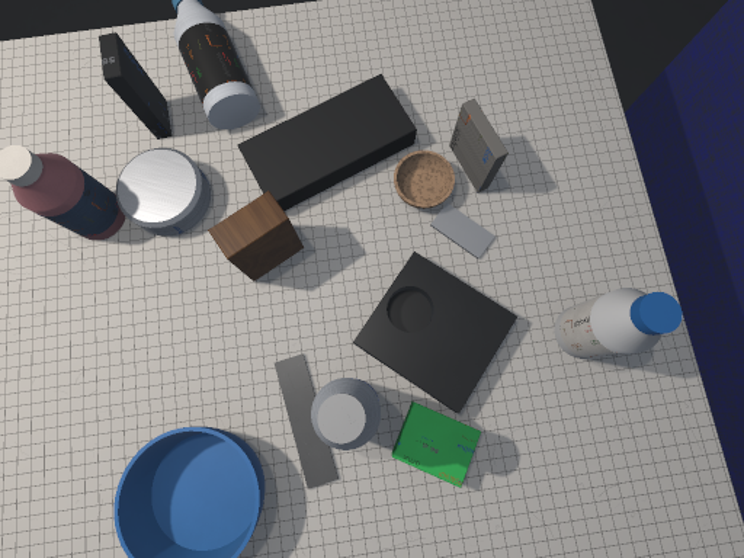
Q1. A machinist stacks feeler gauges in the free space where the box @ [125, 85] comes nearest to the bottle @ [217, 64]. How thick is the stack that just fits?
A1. 3.7 centimeters

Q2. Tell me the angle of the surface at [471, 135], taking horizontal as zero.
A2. 89°

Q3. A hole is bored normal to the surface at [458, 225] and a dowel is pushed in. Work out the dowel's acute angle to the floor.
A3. 90°

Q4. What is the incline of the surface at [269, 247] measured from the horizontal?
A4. 90°

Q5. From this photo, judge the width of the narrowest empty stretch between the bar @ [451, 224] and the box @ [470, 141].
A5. 2.9 centimeters

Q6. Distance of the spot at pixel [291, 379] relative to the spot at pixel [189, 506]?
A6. 14.4 centimeters

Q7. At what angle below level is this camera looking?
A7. 78°

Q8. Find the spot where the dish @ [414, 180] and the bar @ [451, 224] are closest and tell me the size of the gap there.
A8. 0.6 centimeters

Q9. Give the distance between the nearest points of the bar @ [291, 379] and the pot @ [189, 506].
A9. 3.4 centimeters

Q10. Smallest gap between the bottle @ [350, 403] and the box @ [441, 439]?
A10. 2.5 centimeters

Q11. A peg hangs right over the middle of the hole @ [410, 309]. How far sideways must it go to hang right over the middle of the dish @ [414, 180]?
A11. 13.5 centimeters

